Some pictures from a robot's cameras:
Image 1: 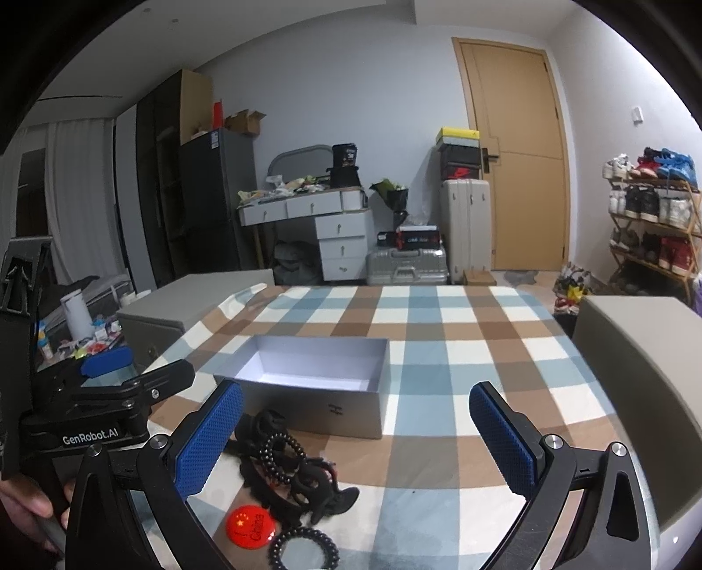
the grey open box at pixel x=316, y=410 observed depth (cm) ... 24
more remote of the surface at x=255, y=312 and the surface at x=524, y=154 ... surface at x=524, y=154
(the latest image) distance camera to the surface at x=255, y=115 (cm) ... 181
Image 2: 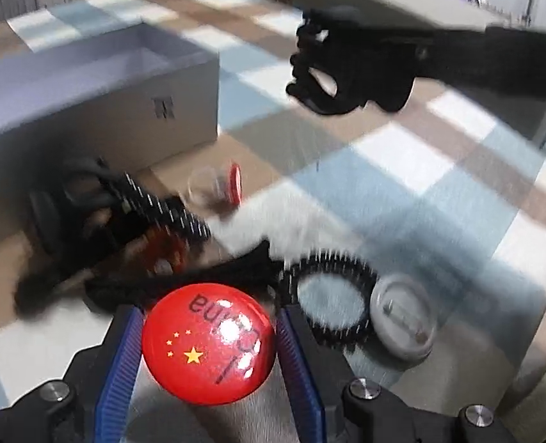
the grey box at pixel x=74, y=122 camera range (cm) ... 17
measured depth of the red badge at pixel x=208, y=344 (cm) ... 11
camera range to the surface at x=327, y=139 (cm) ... 28
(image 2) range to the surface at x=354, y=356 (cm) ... 16
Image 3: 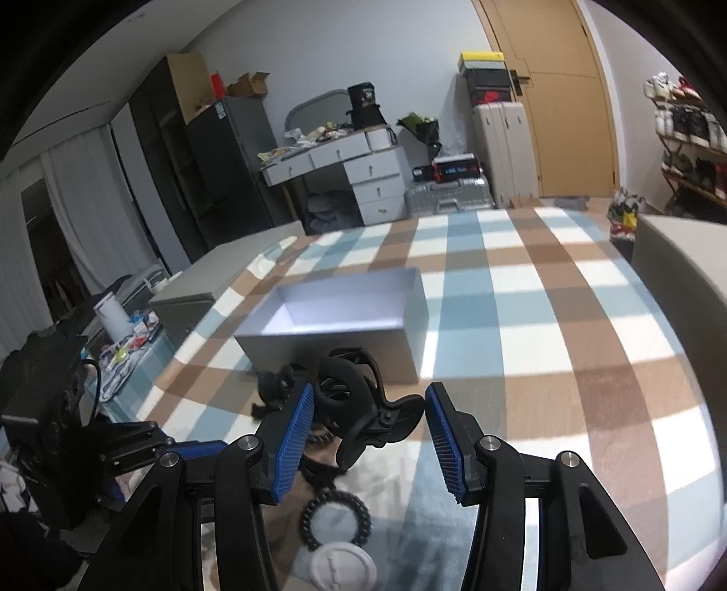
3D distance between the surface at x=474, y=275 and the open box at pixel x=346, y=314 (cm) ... 17
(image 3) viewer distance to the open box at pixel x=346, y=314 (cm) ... 33
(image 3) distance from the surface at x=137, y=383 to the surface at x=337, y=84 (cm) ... 221
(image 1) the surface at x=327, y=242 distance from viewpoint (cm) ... 181
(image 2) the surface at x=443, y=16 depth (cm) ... 46
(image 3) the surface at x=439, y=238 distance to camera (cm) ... 47
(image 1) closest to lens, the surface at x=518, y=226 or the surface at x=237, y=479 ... surface at x=237, y=479
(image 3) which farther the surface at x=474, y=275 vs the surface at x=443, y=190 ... surface at x=443, y=190
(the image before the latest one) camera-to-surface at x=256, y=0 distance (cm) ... 52
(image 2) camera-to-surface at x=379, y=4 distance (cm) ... 46
